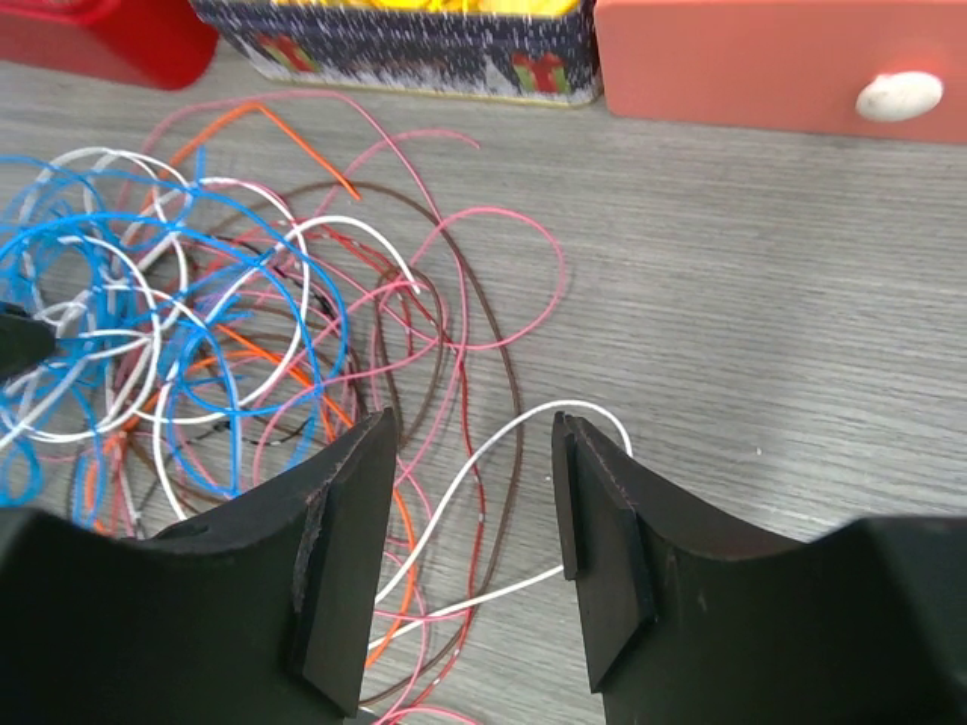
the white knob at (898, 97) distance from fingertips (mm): 160
